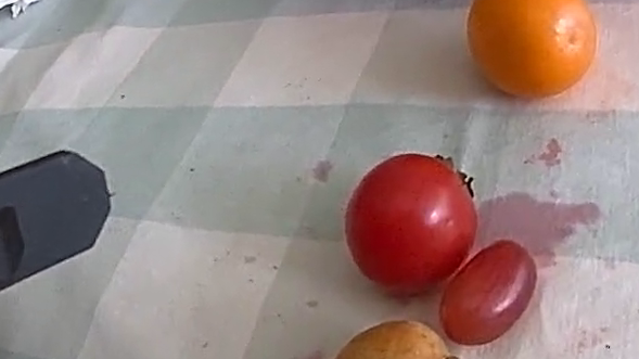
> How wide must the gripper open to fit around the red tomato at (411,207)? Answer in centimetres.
That'd be about 3.1 centimetres.
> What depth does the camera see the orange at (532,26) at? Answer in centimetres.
The depth is 17.5 centimetres.
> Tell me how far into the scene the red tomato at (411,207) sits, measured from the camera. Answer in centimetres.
I'd estimate 15.0 centimetres.
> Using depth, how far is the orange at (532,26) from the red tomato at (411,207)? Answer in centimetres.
Around 6.7 centimetres.
